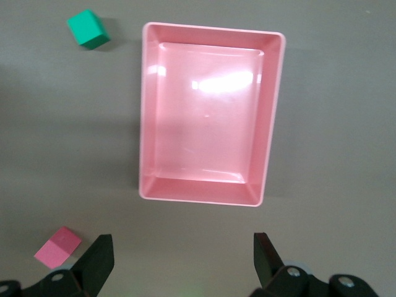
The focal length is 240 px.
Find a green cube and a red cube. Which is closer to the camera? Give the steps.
Green cube: at (88, 29), depth ≈ 44.3 cm
Red cube: at (57, 246), depth ≈ 54.2 cm
Compare the depths: 44.3 < 54.2
Closer to the camera: green cube
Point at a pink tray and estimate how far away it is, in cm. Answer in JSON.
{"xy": [271, 117], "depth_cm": 43.9}
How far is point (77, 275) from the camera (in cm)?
11.2
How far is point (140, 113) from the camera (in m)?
0.530
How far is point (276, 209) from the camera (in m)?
0.579
